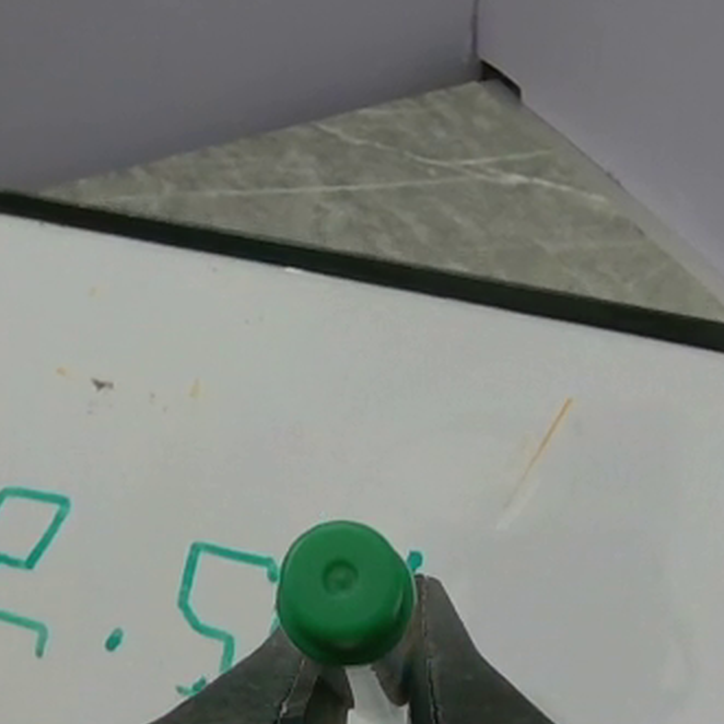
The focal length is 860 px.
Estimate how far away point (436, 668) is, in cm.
10.3
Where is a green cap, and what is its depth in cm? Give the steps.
Location: (346, 585)
Edges: (313, 658), (376, 532)
Size in pixels = sqrt((376 - 313)^2 + (658 - 532)^2) = 141 px
Physical size: about 1.6 cm
Distance from the camera = focal length * physical size / size in pixels = 860 * 1.6 / 141 = 9.8 cm
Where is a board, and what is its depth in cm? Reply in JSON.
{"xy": [16, 438], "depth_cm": 19.8}
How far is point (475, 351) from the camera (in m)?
0.180
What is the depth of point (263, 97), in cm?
65.0
